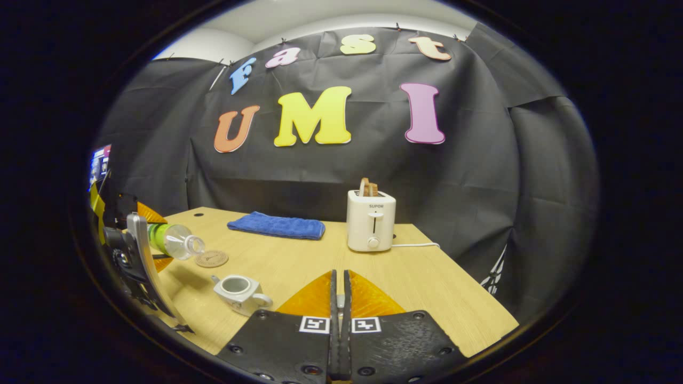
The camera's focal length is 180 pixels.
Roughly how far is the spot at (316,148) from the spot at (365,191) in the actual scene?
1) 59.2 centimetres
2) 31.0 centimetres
2)
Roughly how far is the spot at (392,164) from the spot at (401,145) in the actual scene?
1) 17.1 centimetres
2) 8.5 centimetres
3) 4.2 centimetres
2)
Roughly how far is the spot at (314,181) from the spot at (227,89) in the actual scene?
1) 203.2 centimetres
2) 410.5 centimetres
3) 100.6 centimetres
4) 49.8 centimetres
3)
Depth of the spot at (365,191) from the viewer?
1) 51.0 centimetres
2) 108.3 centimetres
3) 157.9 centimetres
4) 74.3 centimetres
1)
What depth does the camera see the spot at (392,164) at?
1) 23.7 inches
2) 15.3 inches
1)
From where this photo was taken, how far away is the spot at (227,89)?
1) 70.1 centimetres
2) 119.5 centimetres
1)
